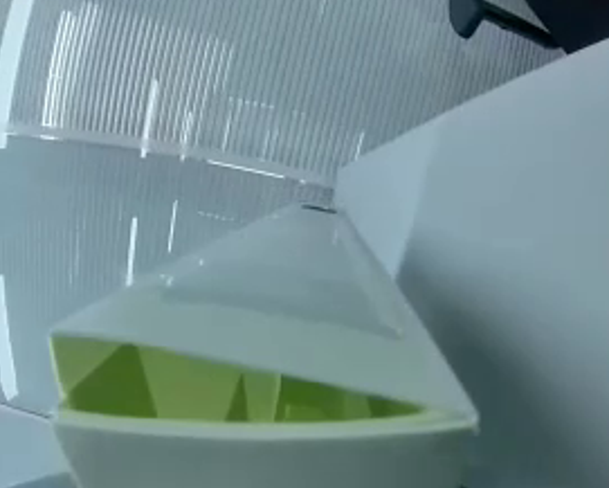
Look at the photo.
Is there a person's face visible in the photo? No, there is not.
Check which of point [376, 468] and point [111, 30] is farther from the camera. point [111, 30]
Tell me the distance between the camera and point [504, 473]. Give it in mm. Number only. 184
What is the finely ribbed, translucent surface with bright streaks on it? It appears to be a ribbed, translucent panel.
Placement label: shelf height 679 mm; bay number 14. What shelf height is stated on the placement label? 679 mm
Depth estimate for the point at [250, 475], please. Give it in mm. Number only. 65
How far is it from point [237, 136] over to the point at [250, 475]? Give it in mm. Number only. 912
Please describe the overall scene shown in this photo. A pale, tapering object with a bright green interior visible through an opening occupies the lower centre of the view. Behind it is a translucent, finely ribbed panel with bright reflections, and a smooth, pale surface lies to the right. A dark object is partly visible in the upper right corner.
